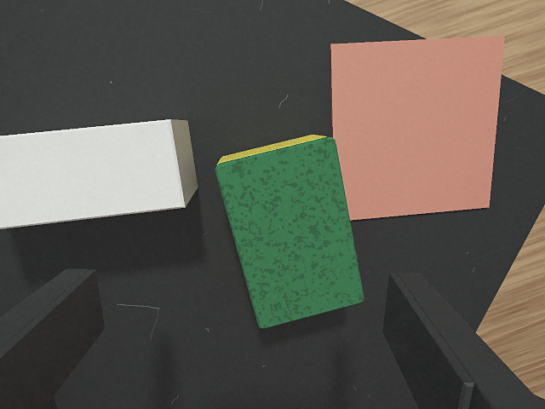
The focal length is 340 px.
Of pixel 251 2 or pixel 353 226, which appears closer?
pixel 251 2

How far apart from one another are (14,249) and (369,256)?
20.5cm

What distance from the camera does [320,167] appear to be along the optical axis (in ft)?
0.505

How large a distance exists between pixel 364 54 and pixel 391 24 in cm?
2.2

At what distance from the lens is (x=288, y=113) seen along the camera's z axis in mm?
186

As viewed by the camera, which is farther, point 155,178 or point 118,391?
point 118,391

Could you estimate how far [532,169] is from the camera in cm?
20.8

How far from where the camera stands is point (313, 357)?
0.224 metres

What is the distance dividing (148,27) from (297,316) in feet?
0.535

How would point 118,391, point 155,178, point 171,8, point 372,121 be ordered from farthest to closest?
1. point 118,391
2. point 372,121
3. point 171,8
4. point 155,178

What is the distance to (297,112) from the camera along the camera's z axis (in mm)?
186

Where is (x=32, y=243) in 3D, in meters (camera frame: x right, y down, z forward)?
(-0.134, 0.022, 0.188)

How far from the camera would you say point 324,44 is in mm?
179

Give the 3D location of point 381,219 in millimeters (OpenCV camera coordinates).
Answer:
(67, 9, 206)

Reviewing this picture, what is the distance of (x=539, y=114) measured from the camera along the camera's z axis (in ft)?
0.656

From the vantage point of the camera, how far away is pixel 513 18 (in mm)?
186

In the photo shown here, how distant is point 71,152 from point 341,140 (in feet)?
0.433
